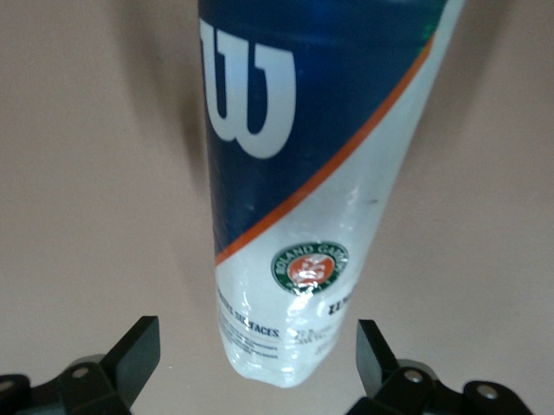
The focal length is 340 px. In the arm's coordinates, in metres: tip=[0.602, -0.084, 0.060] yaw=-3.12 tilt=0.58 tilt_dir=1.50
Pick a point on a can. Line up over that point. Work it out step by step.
Can: at (318, 84)
Spot straight below the gripper: (258, 337)
Offset right in the picture ≈ 0.022 m
Offset up in the picture ≈ 0.126 m
Picture right, in the arm's axes = (cos(yaw), sin(yaw)) = (cos(-3.12), sin(-3.12)) = (-1.000, -0.022)
Picture up, in the arm's axes = (-sin(yaw), cos(yaw)) = (0.022, -1.000)
Move = offset right * picture right + offset up * picture up = 0.022 * (-1.000, -0.022) + 0.126 * (0.022, -1.000) = (-0.019, -0.126) m
Goal = tip + move = (0.602, -0.084) + (-0.019, -0.126) = (0.583, -0.210) m
Distance to move = sqrt((-0.019)^2 + (-0.126)^2) = 0.127 m
Lined up to begin with (within 0.02 m)? 0.127 >= 0.02, so no
